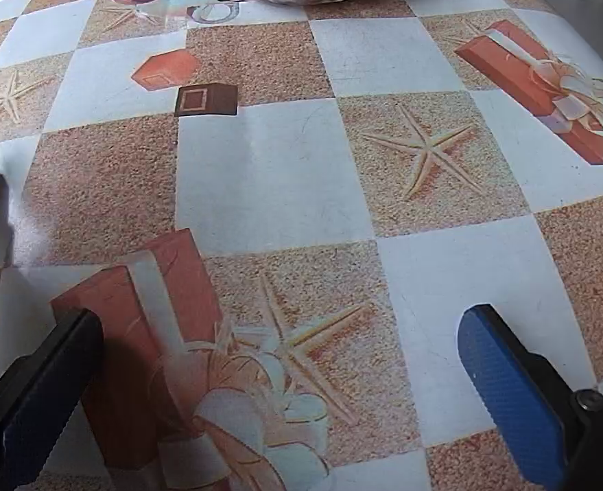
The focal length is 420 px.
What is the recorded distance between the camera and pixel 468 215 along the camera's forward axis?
0.137 m

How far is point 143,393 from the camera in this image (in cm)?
10.6

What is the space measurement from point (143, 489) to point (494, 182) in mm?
151

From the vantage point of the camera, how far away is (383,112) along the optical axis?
0.526ft

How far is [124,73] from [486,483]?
212mm

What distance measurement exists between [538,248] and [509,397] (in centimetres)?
6.6

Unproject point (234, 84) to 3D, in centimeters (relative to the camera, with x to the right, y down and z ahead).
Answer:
(-2.8, -6.8, 16.8)

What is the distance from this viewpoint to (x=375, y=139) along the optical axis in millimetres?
153

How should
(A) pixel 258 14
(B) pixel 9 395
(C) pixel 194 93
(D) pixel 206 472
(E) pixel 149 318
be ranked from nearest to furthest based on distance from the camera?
(B) pixel 9 395 → (D) pixel 206 472 → (E) pixel 149 318 → (C) pixel 194 93 → (A) pixel 258 14

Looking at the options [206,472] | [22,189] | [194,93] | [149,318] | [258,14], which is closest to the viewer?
[206,472]

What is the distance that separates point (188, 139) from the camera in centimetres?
15.1

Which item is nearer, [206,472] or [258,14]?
[206,472]

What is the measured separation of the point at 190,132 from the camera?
15.3 cm

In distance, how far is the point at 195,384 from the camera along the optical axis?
0.355 ft

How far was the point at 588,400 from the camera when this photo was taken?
0.068 metres

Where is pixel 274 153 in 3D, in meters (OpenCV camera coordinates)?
(-0.010, -0.033, 0.149)

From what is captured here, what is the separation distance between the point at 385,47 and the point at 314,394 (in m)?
0.159

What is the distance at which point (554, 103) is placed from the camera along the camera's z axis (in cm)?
16.4

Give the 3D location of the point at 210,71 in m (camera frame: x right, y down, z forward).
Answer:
(-0.040, -0.076, 0.172)

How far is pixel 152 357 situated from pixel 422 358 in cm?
7.5

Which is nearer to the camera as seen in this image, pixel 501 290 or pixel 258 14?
pixel 501 290

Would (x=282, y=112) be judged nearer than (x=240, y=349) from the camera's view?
No

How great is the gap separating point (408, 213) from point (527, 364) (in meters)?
0.068
